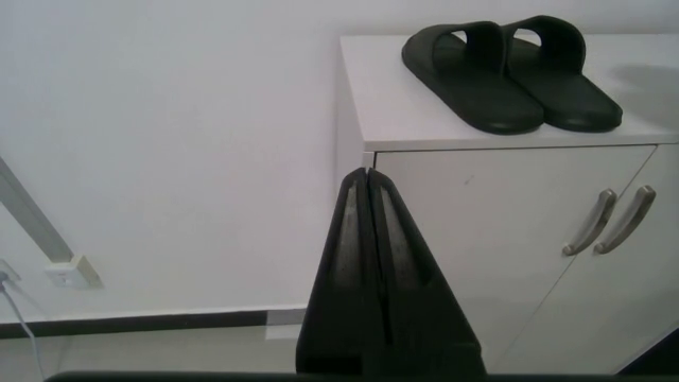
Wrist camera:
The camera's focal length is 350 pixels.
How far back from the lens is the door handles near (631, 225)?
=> Roughly 0.314 m.
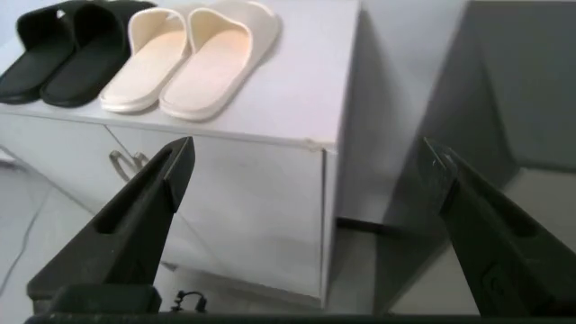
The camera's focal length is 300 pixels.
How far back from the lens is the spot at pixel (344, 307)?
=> Roughly 0.834 m.
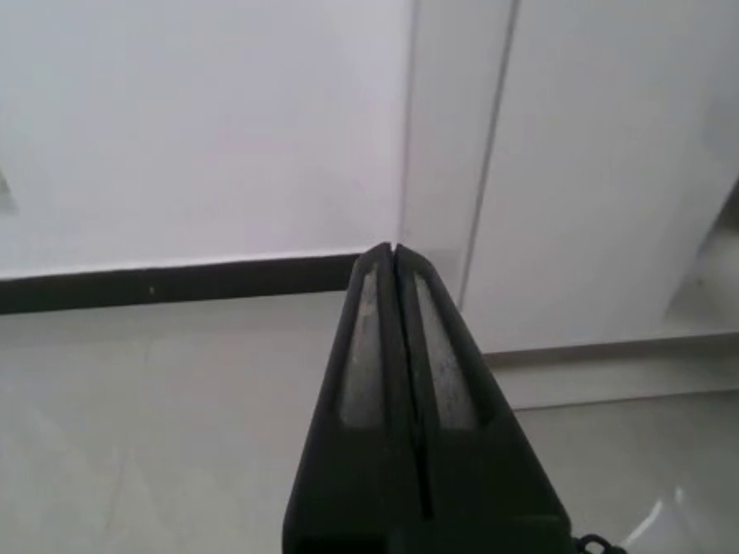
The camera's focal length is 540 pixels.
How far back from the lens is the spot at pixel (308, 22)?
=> Roughly 0.570 m.
